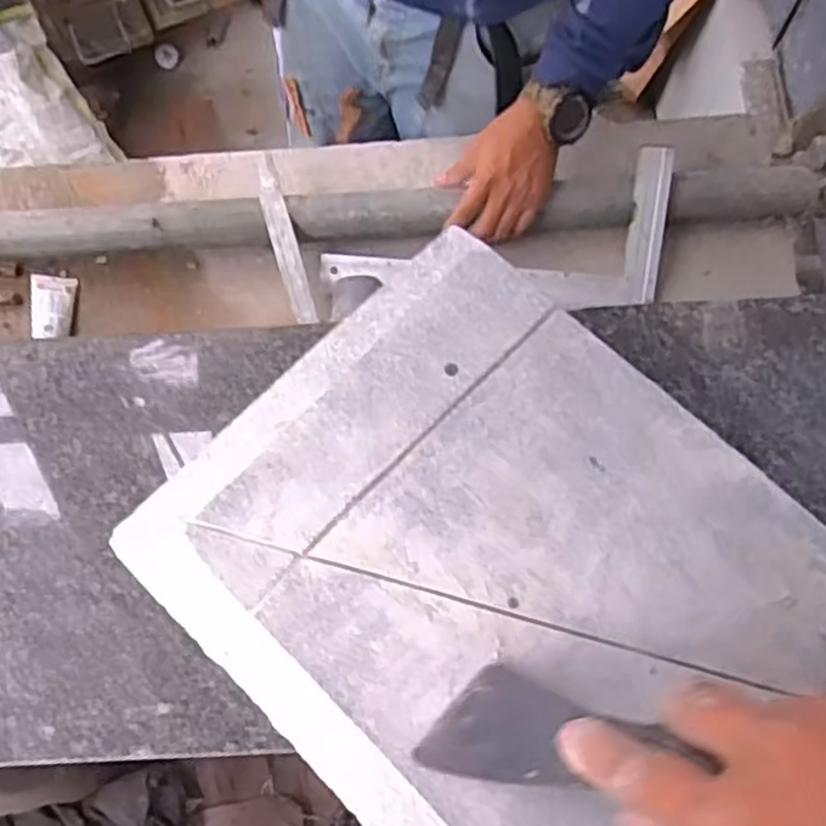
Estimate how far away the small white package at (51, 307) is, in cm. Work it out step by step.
Endpoints: (53, 275), (53, 339)
Real size ≈ 6.9 cm
Apparent size = 339 - 275 = 64 px
Focal length ≈ 760 px
Depth = focal length · real size / apparent size = 760 · 6.9 / 64 = 81.9 cm
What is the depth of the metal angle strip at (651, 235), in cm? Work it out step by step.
Endpoints: (658, 147), (636, 305)
Real size ≈ 16.6 cm
Apparent size = √((658 - 636)² + (305 - 147)²) = 160 px
Depth = focal length · real size / apparent size = 760 · 16.6 / 160 = 78.9 cm
